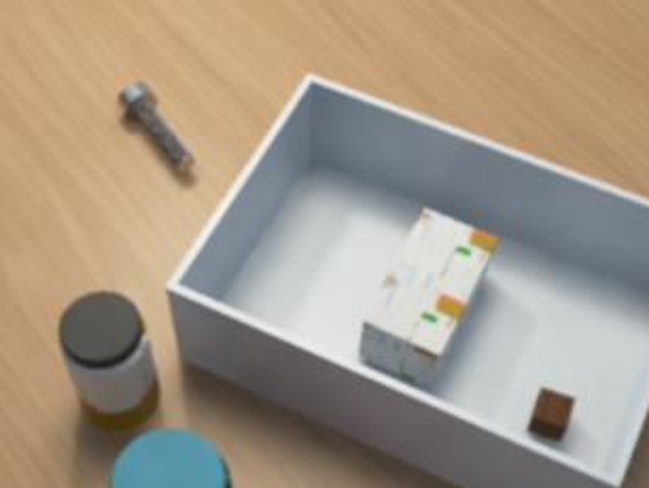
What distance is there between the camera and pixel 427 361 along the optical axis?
94.3 centimetres

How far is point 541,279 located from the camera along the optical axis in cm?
104.4

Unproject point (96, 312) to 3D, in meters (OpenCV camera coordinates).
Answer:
(-0.181, 0.055, 0.871)

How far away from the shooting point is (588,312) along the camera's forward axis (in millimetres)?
1024

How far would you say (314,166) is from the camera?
43.88 inches

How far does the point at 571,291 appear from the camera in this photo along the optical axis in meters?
1.04

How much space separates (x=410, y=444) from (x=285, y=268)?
223 mm

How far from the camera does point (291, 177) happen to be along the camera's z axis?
1080mm

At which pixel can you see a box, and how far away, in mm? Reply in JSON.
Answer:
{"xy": [425, 298], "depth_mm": 955}

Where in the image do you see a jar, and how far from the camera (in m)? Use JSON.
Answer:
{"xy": [109, 359], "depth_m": 0.849}

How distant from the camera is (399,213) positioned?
108.4cm

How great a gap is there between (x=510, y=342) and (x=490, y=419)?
0.08 m

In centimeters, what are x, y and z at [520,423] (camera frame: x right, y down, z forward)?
(16.9, 15.5, 96.0)

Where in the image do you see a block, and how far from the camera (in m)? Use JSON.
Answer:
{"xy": [550, 414], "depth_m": 0.933}

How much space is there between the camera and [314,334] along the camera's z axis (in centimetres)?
100.6

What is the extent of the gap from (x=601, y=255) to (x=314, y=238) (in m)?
0.27
